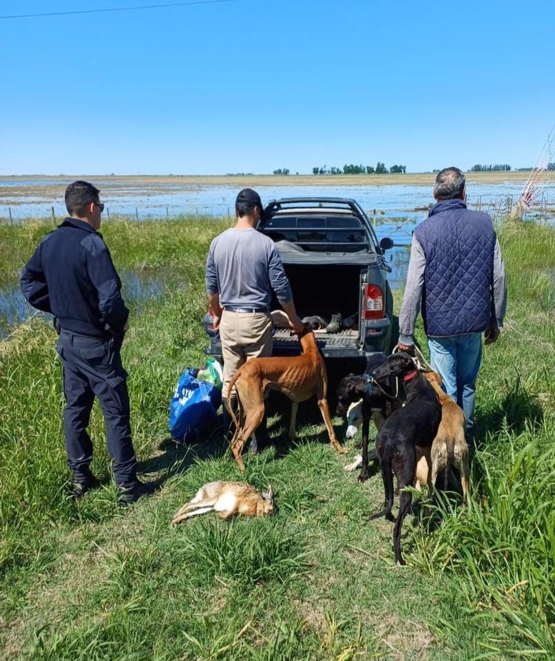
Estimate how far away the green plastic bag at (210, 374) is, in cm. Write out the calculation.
Edges: (213, 358), (213, 386)
Real size parallel to the image plane ~ 25.3 cm
Size in pixels = 386 - 358 = 28 px
Focal length ~ 490 px
Depth = focal length * real size / size in pixels = 490 * 25.3 / 28 = 442.8 cm
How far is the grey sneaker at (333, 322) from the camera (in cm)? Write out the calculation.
Edges: (334, 313), (334, 333)
Real size parallel to the image plane ~ 20.9 cm
Size in pixels = 333 - 313 = 20 px
Depth = focal length * real size / size in pixels = 490 * 20.9 / 20 = 512.0 cm
